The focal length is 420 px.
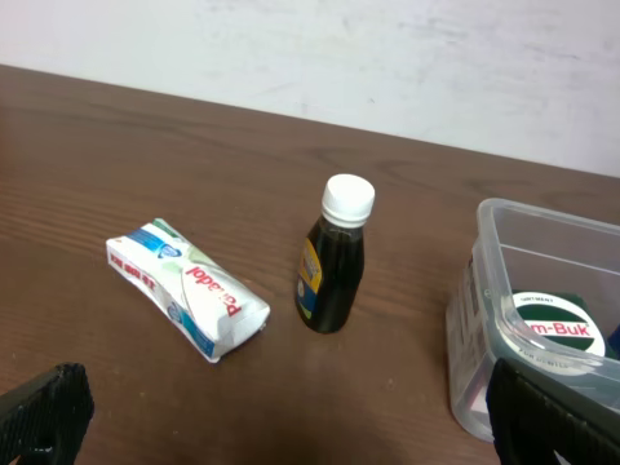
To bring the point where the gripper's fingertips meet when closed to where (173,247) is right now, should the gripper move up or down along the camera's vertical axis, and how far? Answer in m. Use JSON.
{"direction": "up", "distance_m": 0.023}

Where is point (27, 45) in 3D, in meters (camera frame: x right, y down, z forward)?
(-0.414, -0.274, 0.581)

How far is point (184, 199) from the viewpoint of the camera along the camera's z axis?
40.2cm

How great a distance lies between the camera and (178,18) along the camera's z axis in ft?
1.770

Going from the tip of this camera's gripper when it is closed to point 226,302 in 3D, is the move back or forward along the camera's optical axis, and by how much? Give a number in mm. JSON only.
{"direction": "forward", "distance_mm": 173}

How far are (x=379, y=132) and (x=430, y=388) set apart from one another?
399 mm

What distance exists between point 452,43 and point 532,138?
173mm

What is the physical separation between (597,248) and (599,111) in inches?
13.76

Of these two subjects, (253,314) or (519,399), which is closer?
(519,399)

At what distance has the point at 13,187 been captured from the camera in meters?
0.374

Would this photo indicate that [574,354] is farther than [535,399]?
Yes

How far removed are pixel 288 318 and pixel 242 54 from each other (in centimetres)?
39.9

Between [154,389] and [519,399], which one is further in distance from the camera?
[154,389]

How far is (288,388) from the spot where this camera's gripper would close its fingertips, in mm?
181

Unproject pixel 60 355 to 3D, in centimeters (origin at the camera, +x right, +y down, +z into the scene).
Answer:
(-15.8, 7.8, 25.2)

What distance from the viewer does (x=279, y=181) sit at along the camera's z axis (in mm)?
455

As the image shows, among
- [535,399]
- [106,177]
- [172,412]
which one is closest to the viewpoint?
[535,399]

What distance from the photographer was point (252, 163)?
477mm

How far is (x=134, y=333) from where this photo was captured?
27.4 cm

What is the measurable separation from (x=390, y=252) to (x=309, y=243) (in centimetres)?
13.6

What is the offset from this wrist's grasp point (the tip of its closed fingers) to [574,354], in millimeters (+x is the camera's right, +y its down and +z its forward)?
(123, 19, 96)

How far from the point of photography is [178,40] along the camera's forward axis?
0.556 meters

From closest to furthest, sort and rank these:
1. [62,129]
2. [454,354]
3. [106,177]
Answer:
[454,354]
[106,177]
[62,129]

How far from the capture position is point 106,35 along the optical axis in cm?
56.1

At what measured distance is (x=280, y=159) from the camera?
495 mm

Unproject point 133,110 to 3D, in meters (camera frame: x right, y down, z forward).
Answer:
(-0.235, -0.162, 0.540)

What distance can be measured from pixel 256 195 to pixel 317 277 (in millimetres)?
177
